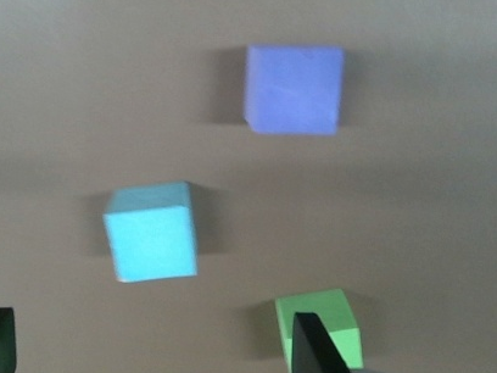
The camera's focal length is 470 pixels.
Checking: how far is the light blue block near 152,233 from my camera right now, in millimeters? A rough figure will do. -> 364
Tell me which is closer to the gripper: the purple block near 295,88 or the green block near 335,310. -> purple block
Relative to the gripper, how far over to the left or right is the light blue block near 152,233, in millimeters? A rough figure will do. -> left by 14
